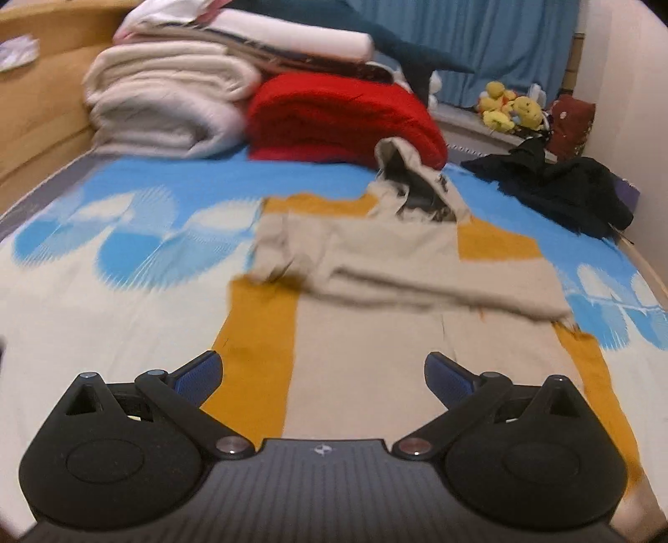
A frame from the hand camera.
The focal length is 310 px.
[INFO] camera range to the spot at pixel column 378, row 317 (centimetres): 42
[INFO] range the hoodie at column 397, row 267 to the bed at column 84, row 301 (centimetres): 49
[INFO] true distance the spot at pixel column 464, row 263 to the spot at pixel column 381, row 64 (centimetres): 64
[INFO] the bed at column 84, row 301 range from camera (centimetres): 37
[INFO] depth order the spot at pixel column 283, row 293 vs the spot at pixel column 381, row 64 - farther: spot at pixel column 381, row 64
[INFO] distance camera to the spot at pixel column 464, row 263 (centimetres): 52
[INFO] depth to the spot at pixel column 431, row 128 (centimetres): 74
